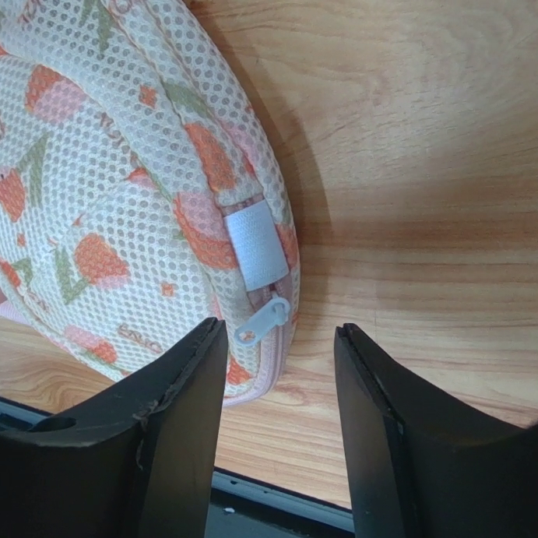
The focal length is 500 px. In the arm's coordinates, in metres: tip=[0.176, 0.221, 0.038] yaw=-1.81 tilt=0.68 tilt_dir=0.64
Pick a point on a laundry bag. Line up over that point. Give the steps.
Laundry bag: at (59, 106)
Where the gripper would land: (301, 315)
Gap right in the image ≈ -0.078 m
Gap up in the image ≈ 0.061 m
Image right, in the arm's axes = (cos(yaw), sin(yaw)) = (cos(-1.81), sin(-1.81)) = (-0.237, -0.972)
Image up, in the arm's axes = (-sin(yaw), cos(yaw)) = (0.972, -0.237)
Move = gap right · image right + gap up · image up = -0.078 · (-0.237, -0.972) + 0.061 · (0.972, -0.237) = (0.078, 0.061) m
Goal = tip + move = (0.176, 0.221) + (0.078, 0.061) = (0.254, 0.282) m
Length of the move = √(0.078² + 0.061²) = 0.099 m
Already lined up (within 0.02 m)? 0.099 ≥ 0.02, so no
